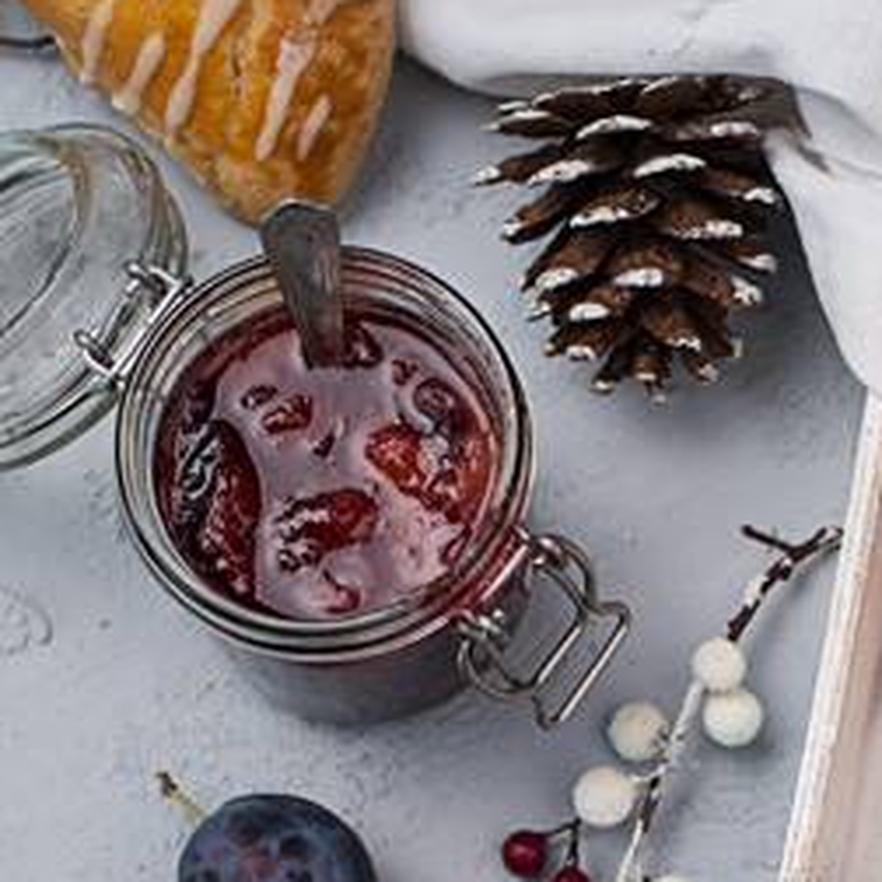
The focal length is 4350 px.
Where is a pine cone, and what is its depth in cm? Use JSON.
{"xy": [642, 222], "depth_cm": 91.0}
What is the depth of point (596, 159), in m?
0.91
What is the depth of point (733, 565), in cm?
95.2
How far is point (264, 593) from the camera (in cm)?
88.3
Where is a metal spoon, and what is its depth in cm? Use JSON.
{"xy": [309, 274], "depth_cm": 87.9}
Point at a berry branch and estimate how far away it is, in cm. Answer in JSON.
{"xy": [638, 813], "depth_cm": 93.8}
